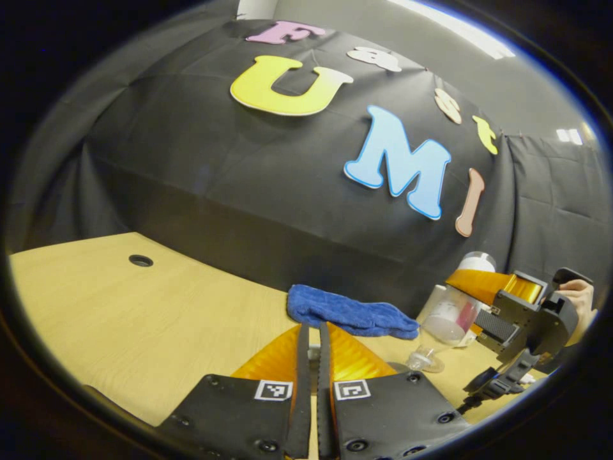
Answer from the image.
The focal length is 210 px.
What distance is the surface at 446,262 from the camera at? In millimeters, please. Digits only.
611
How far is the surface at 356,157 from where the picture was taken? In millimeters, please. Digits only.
534
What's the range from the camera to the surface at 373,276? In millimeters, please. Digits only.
567
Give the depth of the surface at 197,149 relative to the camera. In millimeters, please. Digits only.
446
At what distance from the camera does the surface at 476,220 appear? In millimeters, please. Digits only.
642
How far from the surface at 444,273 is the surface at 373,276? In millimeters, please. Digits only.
317
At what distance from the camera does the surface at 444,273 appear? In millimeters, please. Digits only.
614
